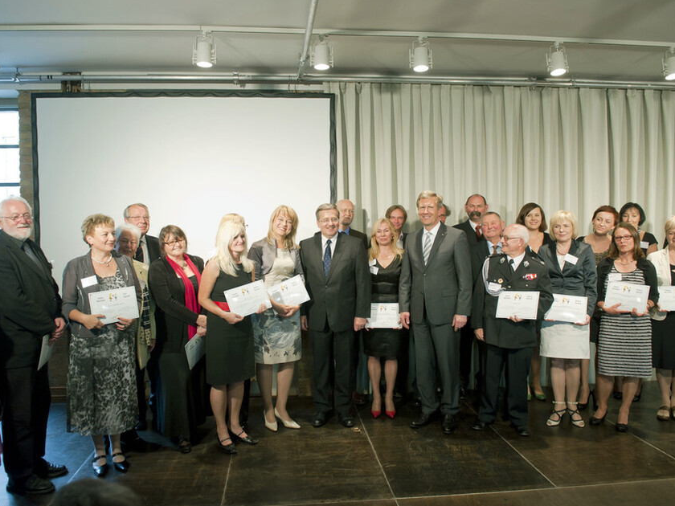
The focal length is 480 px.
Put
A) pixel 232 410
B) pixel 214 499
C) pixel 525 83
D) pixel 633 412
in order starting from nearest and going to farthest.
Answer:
pixel 214 499, pixel 232 410, pixel 633 412, pixel 525 83

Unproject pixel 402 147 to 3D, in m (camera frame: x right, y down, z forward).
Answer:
(0.70, -1.14, 5.15)

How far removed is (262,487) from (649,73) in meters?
5.54

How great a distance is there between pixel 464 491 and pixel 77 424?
2.36 meters

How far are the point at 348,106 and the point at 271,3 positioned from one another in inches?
66.5

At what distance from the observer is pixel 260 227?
15.6 feet

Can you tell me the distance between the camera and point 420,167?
5191 mm

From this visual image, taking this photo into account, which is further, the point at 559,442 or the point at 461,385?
the point at 461,385

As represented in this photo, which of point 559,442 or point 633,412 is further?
point 633,412

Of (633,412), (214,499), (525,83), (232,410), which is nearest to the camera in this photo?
(214,499)

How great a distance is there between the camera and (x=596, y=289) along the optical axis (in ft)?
12.3

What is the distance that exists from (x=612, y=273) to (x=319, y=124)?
2.98 meters

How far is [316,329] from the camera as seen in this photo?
3.74 meters

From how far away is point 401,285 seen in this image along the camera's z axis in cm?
383

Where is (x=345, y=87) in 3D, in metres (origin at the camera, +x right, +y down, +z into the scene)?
(0.09, -1.75, 5.04)

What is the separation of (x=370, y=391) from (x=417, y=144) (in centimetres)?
265

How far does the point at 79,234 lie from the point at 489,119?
4427mm

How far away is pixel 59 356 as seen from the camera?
180 inches

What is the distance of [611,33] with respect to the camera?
163 inches

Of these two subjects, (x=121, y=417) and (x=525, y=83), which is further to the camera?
(x=525, y=83)

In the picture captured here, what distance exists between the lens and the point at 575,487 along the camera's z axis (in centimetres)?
285

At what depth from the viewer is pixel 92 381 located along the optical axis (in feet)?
9.55

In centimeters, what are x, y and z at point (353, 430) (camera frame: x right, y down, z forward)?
(13, 138, 373)
